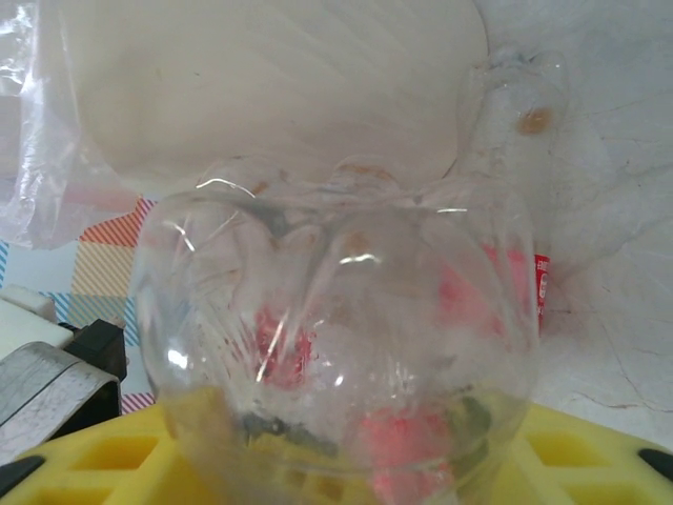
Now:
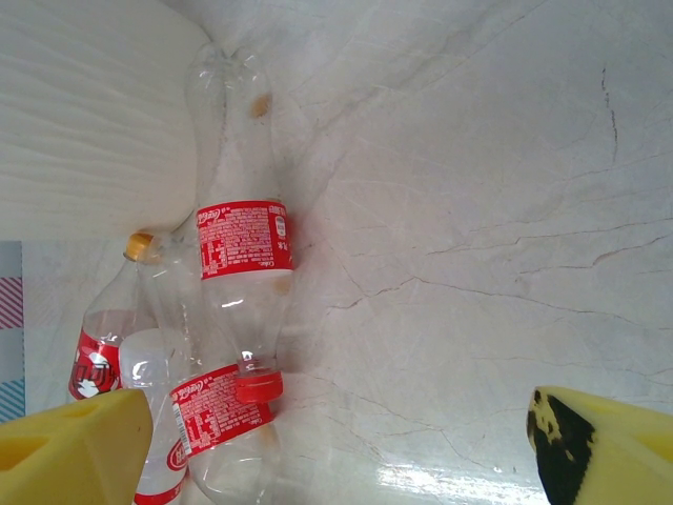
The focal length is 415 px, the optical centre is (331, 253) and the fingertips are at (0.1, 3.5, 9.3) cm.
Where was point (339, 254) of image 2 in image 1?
[613, 338]
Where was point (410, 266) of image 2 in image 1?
out of view
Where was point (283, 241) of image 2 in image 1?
[542, 304]
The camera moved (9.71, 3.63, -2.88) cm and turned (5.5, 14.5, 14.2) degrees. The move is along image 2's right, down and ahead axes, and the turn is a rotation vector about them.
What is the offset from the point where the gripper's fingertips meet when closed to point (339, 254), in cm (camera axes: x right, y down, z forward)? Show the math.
Match in image 1: (613, 338)
Lens distortion: small
Corrected for the turn = (613, 338) rotated by (-5.5, -14.5, -14.2) degrees = (498, 314)
Shift in x = 498 - 339 = 159 px
Pixels from centre = 498 - 331 = 167 px
Depth = (focal length * move right - pixels from centre * move ahead) / shift = (415 * 9.71 - 167 * (-2.88)) / 159 = (4029.65 - (-480.96)) / 159 = 4510.61 / 159 = 28.4 cm
Right of the camera = (x - centre x) * depth / focal length = (339 - 331) * 28.4 / 415 = 0.5 cm
Down from the camera = (y - centre y) * depth / focal length = (254 - 253) * 28.4 / 415 = 0.1 cm
From the fingertips = (right, down, depth) - fingertips = (0.5, 0.1, 28.4) - (0.1, 3.5, 9.3) = (0.4, -3.4, 19.1) cm
Between the fingers? no
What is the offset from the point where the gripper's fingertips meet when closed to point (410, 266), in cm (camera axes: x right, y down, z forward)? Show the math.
Match in image 1: out of view, so can't triangulate
Depth ~ 24.5 cm
Right of the camera = (x - centre x) * depth / focal length = (410 - 331) * 24.5 / 415 = 4.7 cm
Down from the camera = (y - centre y) * depth / focal length = (266 - 253) * 24.5 / 415 = 0.8 cm
From the fingertips = (right, down, depth) - fingertips = (4.7, 0.8, 24.5) - (0.1, 3.5, 9.3) = (4.6, -2.7, 15.2) cm
Between the fingers? no
